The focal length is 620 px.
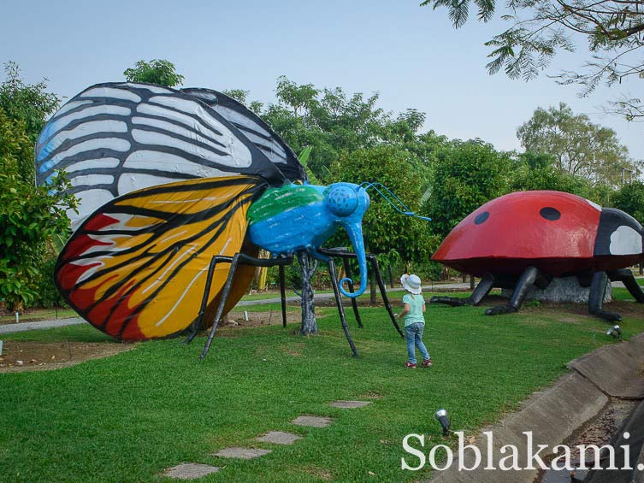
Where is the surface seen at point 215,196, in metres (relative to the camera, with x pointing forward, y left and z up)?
(9.94, 1.71, 0.72)

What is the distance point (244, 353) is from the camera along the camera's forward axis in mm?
9083

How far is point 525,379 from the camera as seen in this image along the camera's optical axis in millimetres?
7639

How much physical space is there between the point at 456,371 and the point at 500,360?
1257 mm

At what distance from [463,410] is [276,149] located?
641 cm

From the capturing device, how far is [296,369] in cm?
806

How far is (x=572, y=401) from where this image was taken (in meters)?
7.43

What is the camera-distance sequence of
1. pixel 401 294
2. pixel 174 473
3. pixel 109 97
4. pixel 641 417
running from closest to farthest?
1. pixel 174 473
2. pixel 641 417
3. pixel 109 97
4. pixel 401 294

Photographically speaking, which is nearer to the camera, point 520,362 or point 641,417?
point 641,417

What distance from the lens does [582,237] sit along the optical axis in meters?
14.3

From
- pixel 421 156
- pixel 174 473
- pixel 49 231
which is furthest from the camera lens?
pixel 421 156

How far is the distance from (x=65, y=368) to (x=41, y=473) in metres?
3.88

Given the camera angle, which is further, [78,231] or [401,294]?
[401,294]

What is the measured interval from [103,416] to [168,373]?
6.62ft

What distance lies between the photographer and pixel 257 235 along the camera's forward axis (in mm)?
10356

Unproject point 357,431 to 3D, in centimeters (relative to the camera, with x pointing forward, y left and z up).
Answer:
(538, -31, -165)

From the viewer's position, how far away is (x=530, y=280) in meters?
14.8

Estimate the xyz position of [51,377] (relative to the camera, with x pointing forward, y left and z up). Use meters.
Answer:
(7.27, 3.14, -1.58)

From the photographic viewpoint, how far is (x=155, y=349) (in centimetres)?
925

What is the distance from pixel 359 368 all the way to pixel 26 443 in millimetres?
4339

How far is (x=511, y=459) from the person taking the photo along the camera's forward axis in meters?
5.47

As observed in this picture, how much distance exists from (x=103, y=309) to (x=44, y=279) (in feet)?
36.3

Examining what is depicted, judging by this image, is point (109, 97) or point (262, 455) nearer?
point (262, 455)
